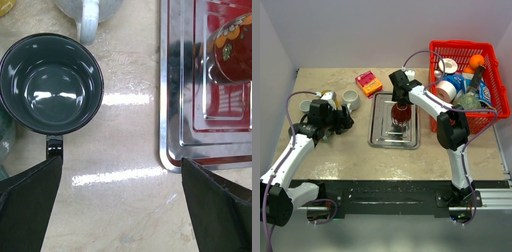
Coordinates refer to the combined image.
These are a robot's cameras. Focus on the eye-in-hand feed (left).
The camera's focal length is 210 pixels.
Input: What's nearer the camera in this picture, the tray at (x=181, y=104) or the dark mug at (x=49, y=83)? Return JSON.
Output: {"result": "dark mug"}
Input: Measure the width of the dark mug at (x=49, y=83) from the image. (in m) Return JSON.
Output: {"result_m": 0.090}
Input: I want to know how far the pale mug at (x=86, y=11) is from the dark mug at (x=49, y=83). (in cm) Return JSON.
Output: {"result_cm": 9.8}
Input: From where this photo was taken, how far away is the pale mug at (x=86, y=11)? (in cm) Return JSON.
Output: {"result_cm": 19.6}
